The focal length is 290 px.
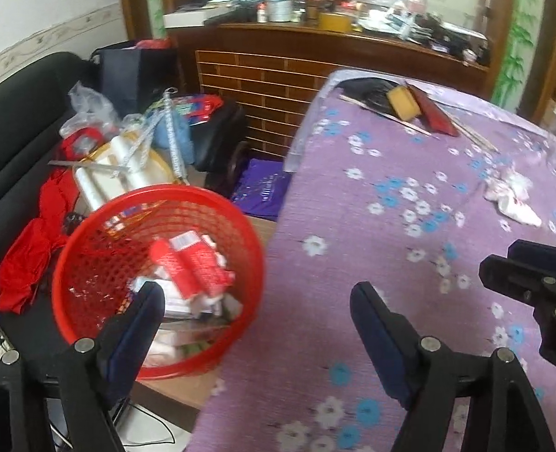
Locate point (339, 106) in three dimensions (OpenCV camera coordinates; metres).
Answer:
(0.121, -0.227, 0.506)

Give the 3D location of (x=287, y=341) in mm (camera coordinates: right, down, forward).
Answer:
(9, 98, 229)

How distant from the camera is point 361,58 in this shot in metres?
0.758

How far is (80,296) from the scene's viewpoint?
233mm

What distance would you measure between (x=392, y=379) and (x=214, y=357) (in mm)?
150

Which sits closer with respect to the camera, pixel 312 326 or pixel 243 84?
pixel 312 326

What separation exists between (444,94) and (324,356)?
0.709 m

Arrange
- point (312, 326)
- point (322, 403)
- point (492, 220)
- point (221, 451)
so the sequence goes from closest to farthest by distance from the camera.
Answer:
point (221, 451) → point (322, 403) → point (312, 326) → point (492, 220)

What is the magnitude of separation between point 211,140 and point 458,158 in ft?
2.410

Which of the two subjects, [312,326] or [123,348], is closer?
[123,348]

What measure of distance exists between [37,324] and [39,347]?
64 millimetres

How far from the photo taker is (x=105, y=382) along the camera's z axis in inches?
2.38

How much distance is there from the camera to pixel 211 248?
1.050 ft

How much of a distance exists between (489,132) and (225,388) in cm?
70.6

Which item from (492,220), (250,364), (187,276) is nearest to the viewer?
(250,364)

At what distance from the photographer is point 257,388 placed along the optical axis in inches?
7.90

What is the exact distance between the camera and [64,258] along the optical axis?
0.737ft

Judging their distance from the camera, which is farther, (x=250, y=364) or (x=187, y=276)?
(x=187, y=276)

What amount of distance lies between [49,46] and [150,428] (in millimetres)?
1556

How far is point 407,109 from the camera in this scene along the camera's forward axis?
1.532ft

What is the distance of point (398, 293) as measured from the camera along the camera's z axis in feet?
0.858

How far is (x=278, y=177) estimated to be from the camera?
111.1 centimetres

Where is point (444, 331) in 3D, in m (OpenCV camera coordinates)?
(0.163, 0.104, 0.232)
